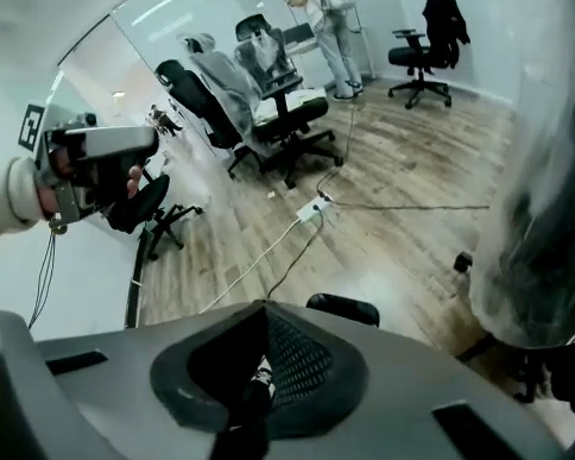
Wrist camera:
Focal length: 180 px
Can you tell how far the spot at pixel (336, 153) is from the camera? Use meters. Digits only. 1.29
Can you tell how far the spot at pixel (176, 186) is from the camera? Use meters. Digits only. 2.19
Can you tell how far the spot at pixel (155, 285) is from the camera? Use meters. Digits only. 1.21
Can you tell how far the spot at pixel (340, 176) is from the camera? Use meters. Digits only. 1.14
